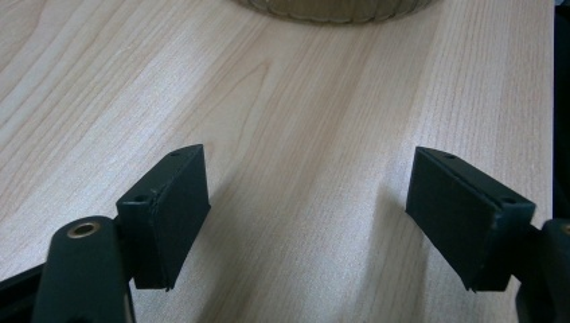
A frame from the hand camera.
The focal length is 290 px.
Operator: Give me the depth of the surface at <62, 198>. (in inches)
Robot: Somewhere near 4.1 inches.
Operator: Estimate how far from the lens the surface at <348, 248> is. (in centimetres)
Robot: Roughly 9.8 centimetres from the viewpoint.
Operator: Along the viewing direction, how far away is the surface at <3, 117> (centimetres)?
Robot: About 11.9 centimetres.
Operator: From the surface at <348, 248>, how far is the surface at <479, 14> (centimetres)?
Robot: approx 15.0 centimetres
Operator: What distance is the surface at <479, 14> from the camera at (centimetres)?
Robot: Somewhere near 15.7 centimetres.
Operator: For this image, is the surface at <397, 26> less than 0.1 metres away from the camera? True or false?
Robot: false
